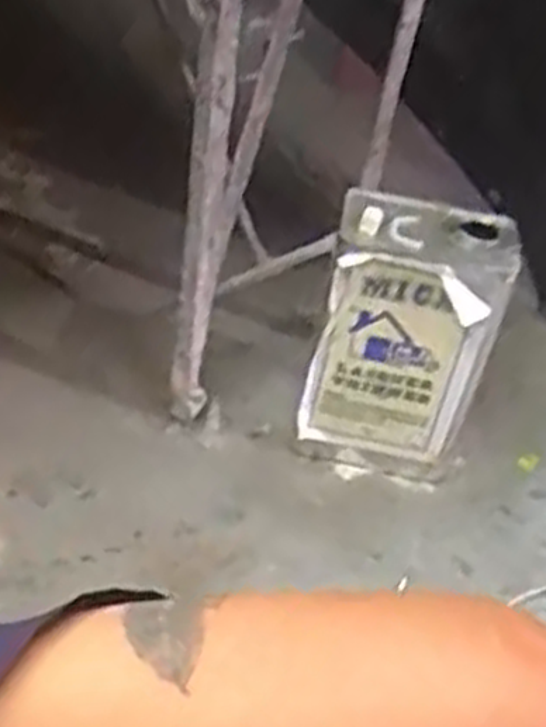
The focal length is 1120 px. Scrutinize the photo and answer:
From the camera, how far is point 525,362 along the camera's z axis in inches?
52.82

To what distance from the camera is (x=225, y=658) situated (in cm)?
39.4

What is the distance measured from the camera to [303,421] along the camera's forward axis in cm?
105.8

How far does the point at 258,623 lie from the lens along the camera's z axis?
0.409 meters

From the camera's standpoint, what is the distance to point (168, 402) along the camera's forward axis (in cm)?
111.2

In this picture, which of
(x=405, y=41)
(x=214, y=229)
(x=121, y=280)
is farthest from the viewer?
(x=121, y=280)

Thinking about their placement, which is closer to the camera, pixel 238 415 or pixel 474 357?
pixel 474 357

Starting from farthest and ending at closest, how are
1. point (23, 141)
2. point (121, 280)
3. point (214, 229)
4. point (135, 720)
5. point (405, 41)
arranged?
1. point (23, 141)
2. point (121, 280)
3. point (405, 41)
4. point (214, 229)
5. point (135, 720)

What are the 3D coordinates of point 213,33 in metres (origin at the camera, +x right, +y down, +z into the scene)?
(-0.048, -0.257, 0.891)

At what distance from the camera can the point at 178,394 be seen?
110.9cm

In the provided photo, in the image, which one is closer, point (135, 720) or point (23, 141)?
point (135, 720)

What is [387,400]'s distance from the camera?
1.039 meters

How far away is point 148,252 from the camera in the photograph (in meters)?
1.409

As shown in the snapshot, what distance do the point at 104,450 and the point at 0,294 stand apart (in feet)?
0.980

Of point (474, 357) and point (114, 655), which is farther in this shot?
point (474, 357)

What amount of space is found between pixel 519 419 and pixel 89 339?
1.568 feet

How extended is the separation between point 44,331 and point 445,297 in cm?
46.3

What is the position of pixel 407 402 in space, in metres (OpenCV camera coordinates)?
(0.122, 0.037, 1.040)

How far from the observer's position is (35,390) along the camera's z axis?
44.09 inches

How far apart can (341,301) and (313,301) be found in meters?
0.283

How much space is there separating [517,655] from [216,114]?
627mm

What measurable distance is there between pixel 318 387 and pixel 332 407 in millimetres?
23

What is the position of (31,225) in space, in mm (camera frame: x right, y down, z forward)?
(-296, -169, 1368)
